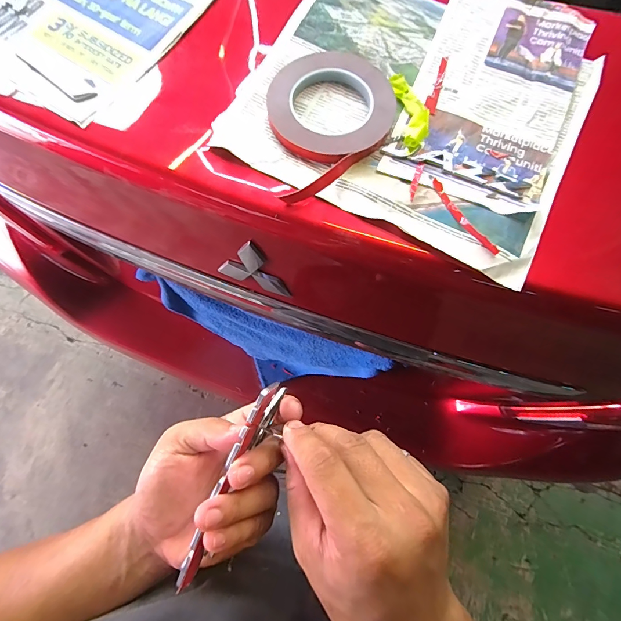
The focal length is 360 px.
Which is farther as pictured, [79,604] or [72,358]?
[72,358]

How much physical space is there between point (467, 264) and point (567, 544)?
1.508 m

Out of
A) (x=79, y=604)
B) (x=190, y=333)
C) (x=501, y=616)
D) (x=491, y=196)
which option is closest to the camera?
(x=79, y=604)

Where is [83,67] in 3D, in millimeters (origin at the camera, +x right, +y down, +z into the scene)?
(-237, -255, 377)

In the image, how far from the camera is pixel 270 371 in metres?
0.749

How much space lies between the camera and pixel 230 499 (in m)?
0.219

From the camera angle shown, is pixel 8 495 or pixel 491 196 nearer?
pixel 491 196

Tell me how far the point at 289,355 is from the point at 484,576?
1136 mm

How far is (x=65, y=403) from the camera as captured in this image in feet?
4.388

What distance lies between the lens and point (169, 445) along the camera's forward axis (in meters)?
0.249

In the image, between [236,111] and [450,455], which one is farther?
[450,455]

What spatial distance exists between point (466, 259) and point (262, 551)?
29.5 cm

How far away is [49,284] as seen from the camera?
2.507ft

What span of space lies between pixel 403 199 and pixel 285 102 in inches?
5.86

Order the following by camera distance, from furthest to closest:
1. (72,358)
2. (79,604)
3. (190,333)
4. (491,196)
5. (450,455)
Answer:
(72,358), (190,333), (450,455), (491,196), (79,604)

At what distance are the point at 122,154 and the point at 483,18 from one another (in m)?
0.405

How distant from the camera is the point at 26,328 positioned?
1.450 metres

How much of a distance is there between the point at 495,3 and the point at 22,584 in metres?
0.687

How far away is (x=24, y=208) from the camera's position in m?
0.621

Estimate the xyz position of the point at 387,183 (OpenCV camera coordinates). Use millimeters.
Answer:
(72, -119, 336)

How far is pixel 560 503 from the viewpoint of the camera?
4.314 feet

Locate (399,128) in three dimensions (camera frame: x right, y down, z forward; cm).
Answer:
(8.8, -18.1, 35.8)

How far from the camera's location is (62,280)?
0.760 meters
